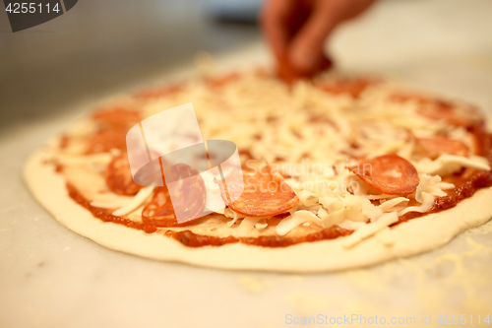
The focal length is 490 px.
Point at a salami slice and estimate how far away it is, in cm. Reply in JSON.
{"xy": [262, 194], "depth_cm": 29.1}
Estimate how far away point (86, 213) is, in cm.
30.4
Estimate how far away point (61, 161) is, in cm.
36.0
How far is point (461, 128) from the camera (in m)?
0.371
